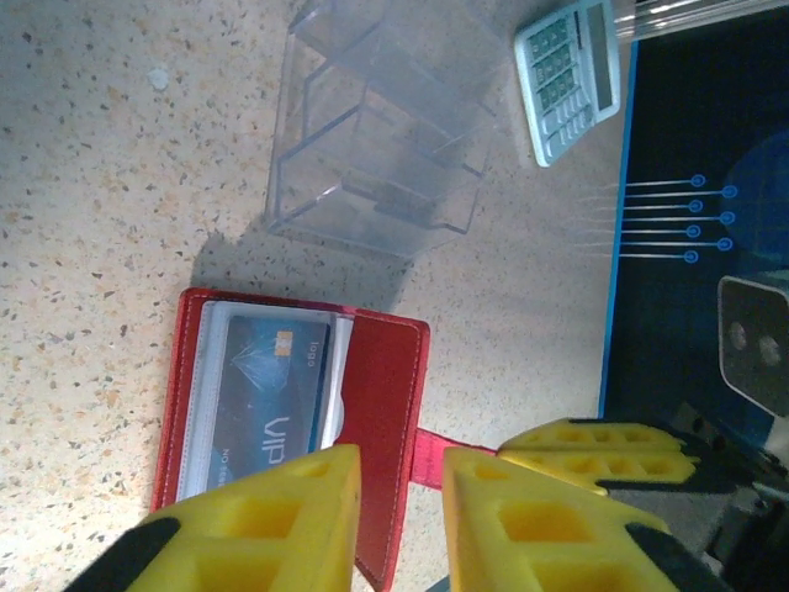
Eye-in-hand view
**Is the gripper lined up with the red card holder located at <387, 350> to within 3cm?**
No.

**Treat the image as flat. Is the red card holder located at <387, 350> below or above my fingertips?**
Above.

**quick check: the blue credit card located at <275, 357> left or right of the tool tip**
Left.

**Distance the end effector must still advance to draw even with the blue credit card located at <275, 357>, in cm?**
10.9cm.

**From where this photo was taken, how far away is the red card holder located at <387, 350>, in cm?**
20.4cm.

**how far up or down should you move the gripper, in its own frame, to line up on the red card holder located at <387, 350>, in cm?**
Down by 4.1cm.

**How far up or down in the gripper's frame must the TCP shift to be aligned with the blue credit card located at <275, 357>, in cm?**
Down by 4.8cm.

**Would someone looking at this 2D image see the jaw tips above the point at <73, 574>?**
Yes.

